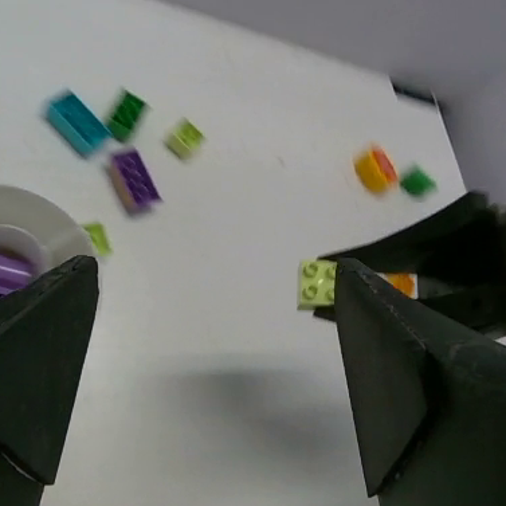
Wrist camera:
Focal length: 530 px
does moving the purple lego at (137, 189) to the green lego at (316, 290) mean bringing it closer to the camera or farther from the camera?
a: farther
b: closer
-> b
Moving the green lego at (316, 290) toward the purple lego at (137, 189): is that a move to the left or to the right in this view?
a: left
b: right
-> a
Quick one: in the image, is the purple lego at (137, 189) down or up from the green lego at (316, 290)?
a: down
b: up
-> b
